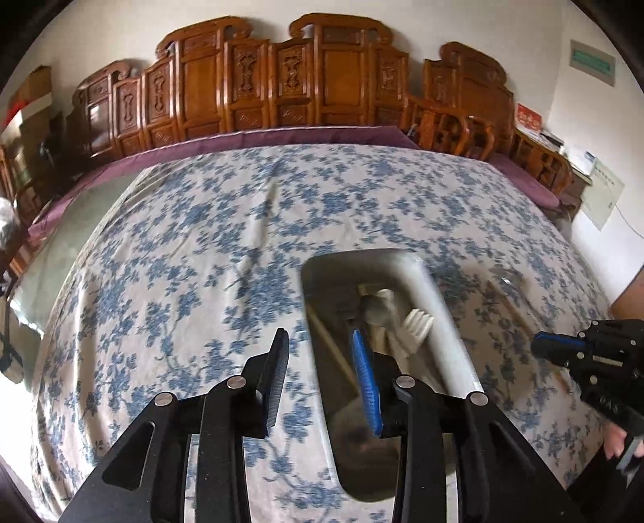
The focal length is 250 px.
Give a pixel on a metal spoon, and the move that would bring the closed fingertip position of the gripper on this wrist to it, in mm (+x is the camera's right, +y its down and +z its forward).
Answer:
(374, 312), offset (53, 3, 108)

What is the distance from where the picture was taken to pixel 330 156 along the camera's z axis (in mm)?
518

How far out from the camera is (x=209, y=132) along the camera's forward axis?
1002mm

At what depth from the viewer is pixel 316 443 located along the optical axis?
0.17 m

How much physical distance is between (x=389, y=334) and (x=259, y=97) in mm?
1206

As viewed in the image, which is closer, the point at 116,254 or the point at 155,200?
the point at 116,254

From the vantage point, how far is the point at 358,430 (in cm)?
16.7

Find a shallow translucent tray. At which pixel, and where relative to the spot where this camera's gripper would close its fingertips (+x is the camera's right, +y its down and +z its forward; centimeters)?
(364, 254), offset (4.3, -5.3, 11.0)

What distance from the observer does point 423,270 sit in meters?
0.23

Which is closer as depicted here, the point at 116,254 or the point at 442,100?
the point at 116,254

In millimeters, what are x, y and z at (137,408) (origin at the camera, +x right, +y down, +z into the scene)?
(-180, 131, 165)

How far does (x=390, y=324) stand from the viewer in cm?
23.0

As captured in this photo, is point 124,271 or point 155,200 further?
point 155,200

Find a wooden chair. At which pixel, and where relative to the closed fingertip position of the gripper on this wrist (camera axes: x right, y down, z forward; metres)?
[451, 129], offset (0.494, -0.585, 0.599)

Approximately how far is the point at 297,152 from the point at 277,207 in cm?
23.6

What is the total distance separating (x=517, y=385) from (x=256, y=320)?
30.0 centimetres

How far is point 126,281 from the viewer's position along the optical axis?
0.27 m

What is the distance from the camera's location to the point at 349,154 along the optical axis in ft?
1.74

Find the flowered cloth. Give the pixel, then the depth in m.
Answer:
(201, 225), 0.342 m

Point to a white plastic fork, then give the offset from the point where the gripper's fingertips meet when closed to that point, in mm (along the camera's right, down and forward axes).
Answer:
[419,324], offset (94, 14, 92)

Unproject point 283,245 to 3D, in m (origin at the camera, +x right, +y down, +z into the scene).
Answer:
(-0.050, -0.037, 0.317)

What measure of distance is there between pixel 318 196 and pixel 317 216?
0.06 metres
